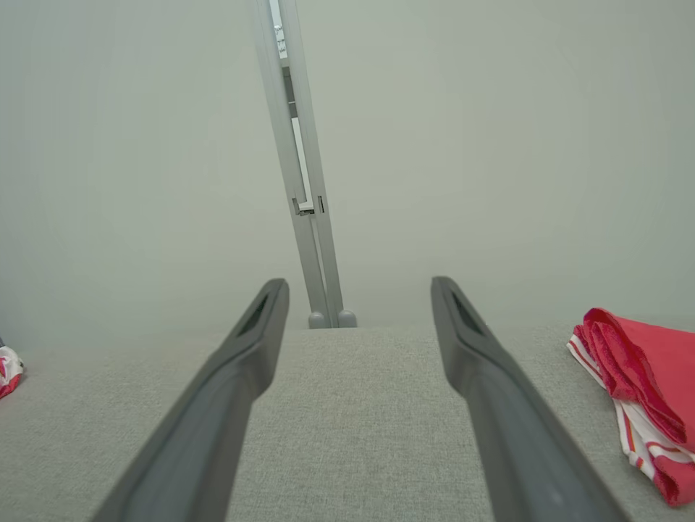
The offset in depth of the surface at (121, 411) relative to the surface at (145, 496) is 12.5 inches.
The offset in depth of the surface at (3, 401) relative to the surface at (365, 480) is 6.6 inches.
The offset in depth of the surface at (184, 74) relative to the surface at (344, 393) is 13.1 inches.
The 3D distance between the surface at (145, 496) and the surface at (654, 457) comes to 12.1 inches.
The camera sees the surface at (654, 457) at a depth of 9.0 inches.
The surface at (365, 480) and the surface at (3, 401) are 18.6 inches apart.
